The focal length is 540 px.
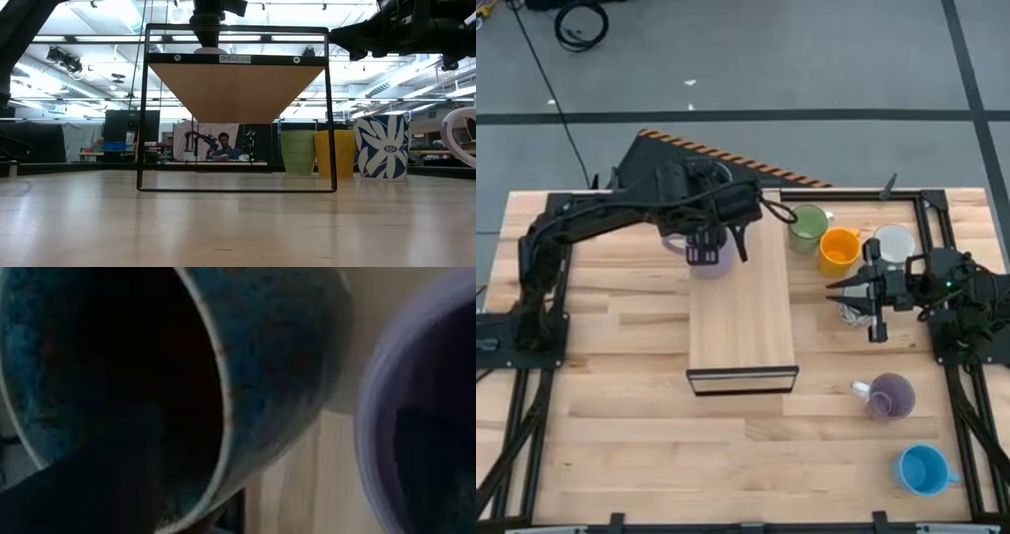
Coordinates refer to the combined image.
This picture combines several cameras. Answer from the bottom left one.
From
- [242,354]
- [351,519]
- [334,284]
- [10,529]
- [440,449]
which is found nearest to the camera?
[10,529]

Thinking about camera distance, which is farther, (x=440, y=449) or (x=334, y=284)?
(x=334, y=284)

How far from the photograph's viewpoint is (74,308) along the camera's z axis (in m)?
0.183

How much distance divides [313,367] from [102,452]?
8.9 cm

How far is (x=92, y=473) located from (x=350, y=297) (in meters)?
0.146

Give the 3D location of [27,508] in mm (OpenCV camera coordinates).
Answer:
(-25, 13, 67)

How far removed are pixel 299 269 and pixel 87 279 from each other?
0.072m

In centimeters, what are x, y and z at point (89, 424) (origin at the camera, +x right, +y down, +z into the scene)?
(-5.2, 0.8, 19.0)

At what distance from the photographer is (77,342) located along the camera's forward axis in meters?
0.189

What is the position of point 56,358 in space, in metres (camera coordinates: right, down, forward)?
(-0.062, -0.015, 0.185)

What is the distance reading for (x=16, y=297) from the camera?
0.541 ft

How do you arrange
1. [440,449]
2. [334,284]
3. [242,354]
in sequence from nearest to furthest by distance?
[440,449] < [242,354] < [334,284]

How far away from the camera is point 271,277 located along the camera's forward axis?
14.4 centimetres

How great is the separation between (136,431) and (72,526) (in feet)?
0.102

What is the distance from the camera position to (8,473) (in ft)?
7.687

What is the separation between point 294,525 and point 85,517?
15.03 inches

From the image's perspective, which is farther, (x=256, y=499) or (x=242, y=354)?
(x=256, y=499)

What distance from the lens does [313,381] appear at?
16.2cm

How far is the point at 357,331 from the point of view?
0.684 ft

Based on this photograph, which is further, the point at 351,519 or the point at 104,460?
the point at 351,519

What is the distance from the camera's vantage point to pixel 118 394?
0.661 ft

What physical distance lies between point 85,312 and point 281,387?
0.083 meters

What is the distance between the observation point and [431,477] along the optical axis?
92 millimetres
